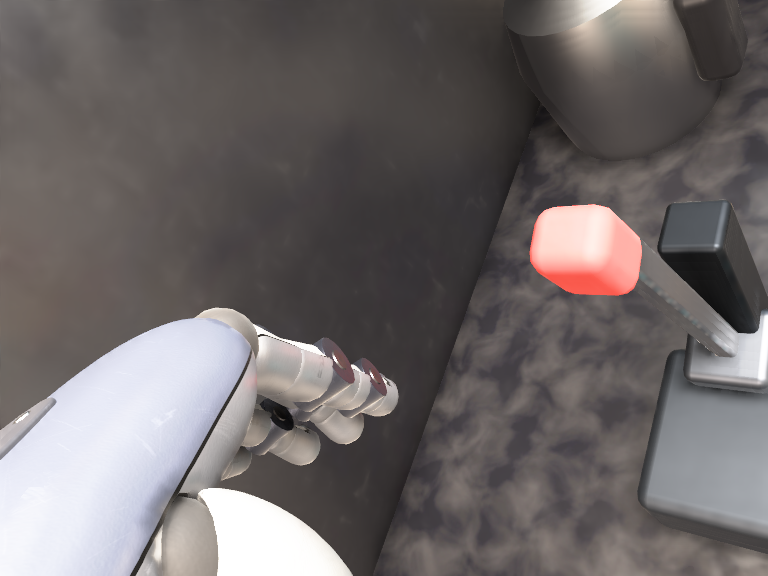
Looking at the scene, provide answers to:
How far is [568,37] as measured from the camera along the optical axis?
0.640 m

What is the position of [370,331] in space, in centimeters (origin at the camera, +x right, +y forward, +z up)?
(-1.4, 66.9, -4.5)

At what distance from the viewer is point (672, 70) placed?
660 mm

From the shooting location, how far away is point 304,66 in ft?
1.953

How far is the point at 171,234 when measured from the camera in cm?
50.2

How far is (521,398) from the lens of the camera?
685 millimetres

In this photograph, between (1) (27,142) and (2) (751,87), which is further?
(2) (751,87)

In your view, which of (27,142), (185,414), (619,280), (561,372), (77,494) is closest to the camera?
(77,494)

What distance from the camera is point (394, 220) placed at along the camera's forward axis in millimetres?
692

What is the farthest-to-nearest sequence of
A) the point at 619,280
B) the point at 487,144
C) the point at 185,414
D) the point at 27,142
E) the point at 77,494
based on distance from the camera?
the point at 487,144, the point at 27,142, the point at 619,280, the point at 185,414, the point at 77,494

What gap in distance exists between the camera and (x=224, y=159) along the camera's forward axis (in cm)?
53.5

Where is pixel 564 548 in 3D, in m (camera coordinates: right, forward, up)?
(0.163, 0.579, -0.236)

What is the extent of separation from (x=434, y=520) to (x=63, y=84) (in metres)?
0.525

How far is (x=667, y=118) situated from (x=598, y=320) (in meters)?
0.239

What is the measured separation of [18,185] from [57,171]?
27 mm

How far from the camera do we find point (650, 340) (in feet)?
2.073

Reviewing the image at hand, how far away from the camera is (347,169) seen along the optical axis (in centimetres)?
63.9

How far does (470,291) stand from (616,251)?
51.3 cm

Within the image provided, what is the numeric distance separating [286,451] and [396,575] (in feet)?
1.675

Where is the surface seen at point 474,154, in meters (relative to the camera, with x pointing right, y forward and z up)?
(0.113, 0.799, 0.167)

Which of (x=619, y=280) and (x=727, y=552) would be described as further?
(x=727, y=552)

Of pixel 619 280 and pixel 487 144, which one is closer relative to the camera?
pixel 619 280
